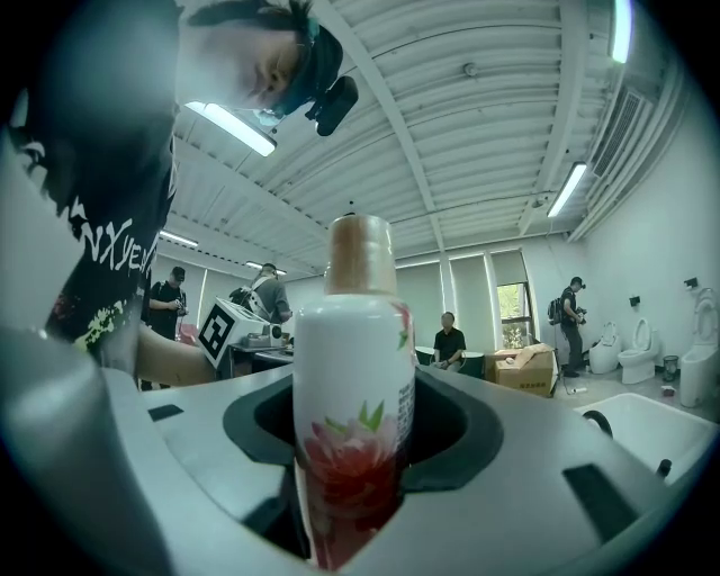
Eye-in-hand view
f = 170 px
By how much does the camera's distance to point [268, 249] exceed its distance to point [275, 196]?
Looks like 1.97 metres.
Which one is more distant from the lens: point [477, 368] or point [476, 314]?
Point [476, 314] is the more distant one.
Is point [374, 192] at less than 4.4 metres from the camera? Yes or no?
Yes
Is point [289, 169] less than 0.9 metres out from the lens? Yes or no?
No
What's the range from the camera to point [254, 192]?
Depth: 2.10 metres.
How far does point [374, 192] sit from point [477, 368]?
Straight line: 3.51 metres.
